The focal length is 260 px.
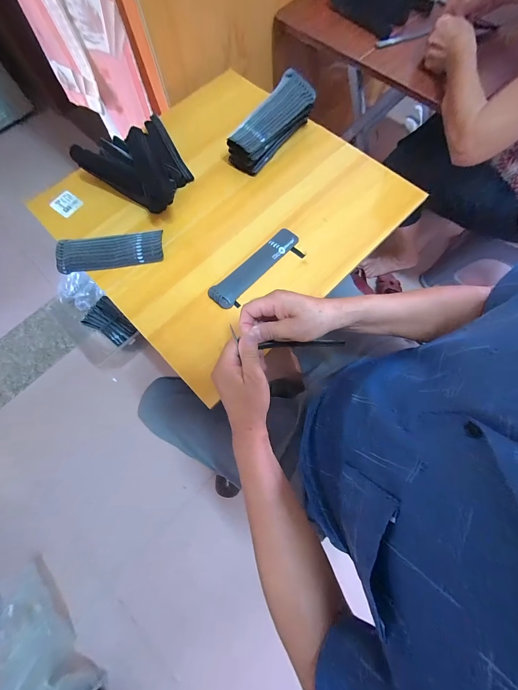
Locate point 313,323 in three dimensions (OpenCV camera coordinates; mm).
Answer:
(68, -27, 318)

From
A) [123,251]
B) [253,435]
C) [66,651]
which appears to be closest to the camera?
[253,435]

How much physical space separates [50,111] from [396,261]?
5.776ft

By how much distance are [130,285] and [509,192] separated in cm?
87.8

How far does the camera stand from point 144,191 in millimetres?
518

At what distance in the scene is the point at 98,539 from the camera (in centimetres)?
81.9

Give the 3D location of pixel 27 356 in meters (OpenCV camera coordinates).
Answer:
(-0.862, 0.045, 0.960)

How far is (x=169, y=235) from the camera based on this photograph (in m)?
0.51

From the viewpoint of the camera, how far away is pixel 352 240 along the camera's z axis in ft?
1.64

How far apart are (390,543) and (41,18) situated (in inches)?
42.71

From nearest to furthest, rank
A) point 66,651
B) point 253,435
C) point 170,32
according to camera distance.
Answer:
point 253,435 → point 66,651 → point 170,32

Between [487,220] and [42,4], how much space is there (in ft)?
3.63

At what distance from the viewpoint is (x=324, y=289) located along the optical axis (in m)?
0.48

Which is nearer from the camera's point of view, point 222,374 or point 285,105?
point 222,374

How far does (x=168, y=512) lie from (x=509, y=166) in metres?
1.42

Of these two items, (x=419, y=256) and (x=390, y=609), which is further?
(x=419, y=256)

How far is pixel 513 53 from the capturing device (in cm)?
63.3

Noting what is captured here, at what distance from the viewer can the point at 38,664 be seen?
0.63 meters

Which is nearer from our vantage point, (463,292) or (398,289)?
(463,292)

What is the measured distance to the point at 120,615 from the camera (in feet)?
2.57

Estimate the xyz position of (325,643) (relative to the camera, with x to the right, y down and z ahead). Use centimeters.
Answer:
(5.6, 25.5, 22.0)

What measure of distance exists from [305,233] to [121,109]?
63.5cm

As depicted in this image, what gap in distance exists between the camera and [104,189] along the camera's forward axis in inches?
21.66
